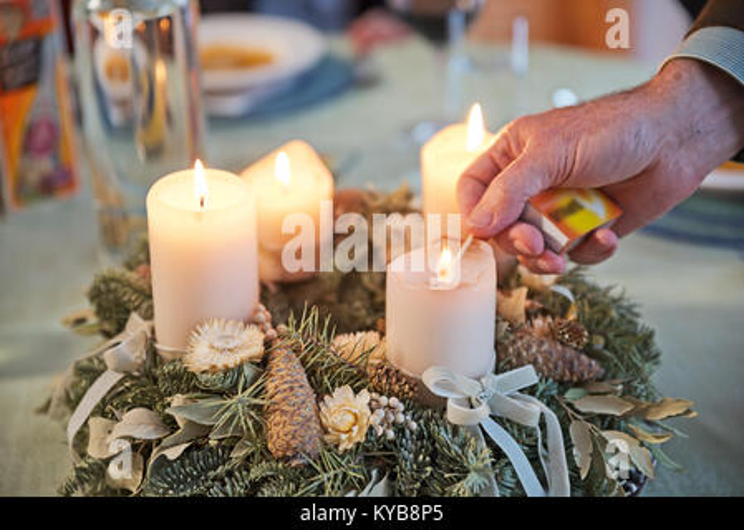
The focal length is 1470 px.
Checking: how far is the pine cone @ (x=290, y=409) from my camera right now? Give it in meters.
0.840 m
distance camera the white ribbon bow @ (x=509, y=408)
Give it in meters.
0.877 m
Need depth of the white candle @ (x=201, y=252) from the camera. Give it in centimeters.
88.4 cm
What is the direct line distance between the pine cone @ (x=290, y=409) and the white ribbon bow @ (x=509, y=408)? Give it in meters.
0.134 m
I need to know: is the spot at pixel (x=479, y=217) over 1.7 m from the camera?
no
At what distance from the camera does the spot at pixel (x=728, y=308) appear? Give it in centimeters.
116.1 cm
